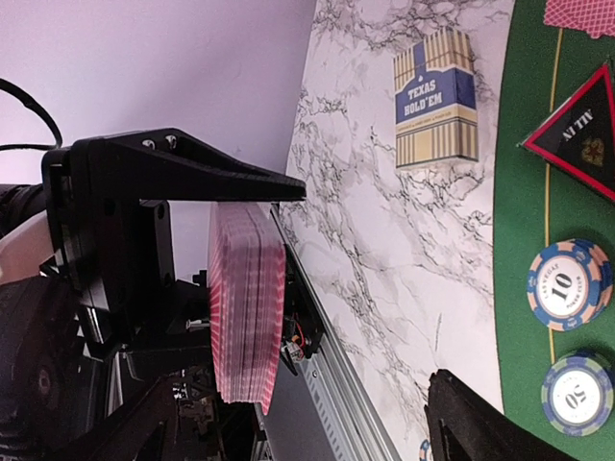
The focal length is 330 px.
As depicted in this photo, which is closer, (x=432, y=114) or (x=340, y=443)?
(x=432, y=114)

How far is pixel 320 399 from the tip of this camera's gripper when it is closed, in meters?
0.352

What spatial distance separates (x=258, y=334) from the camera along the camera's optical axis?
90mm

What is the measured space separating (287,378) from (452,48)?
1.757ft

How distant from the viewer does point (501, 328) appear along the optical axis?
15.8 centimetres

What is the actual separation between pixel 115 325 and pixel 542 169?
0.225 meters

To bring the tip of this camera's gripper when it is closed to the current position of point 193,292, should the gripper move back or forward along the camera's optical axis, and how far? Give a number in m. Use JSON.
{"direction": "forward", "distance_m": 0.083}

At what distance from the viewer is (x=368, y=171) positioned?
310 mm

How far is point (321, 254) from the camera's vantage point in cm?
41.3

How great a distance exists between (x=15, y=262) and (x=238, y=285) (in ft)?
0.277

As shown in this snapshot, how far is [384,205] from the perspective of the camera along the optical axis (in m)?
0.283

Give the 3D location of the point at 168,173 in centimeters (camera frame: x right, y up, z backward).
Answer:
(-4.5, 1.9, -10.7)

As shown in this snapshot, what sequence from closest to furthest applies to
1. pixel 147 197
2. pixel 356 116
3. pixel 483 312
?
1. pixel 147 197
2. pixel 483 312
3. pixel 356 116

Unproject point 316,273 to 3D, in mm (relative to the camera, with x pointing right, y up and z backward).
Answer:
(22, -58, -425)

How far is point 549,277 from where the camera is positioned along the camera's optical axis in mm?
120

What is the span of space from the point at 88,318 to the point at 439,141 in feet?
0.699

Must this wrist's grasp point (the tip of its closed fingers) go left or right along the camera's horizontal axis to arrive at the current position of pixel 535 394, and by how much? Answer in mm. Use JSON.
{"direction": "right", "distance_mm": 122}

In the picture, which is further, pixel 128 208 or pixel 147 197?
pixel 128 208

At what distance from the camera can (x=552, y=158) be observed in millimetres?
121

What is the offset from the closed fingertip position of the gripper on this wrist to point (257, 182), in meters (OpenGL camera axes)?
(-0.016, 0.068, -0.024)

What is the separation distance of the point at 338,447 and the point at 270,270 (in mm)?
366

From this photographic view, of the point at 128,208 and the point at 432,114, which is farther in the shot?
the point at 432,114

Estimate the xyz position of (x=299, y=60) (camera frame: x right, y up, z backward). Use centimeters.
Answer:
(-0.1, 28.4, -51.6)

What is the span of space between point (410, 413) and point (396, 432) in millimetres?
32

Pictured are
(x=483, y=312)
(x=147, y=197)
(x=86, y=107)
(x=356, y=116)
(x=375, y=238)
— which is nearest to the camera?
(x=147, y=197)

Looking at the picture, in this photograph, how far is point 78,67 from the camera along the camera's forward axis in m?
0.413

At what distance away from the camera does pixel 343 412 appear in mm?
341
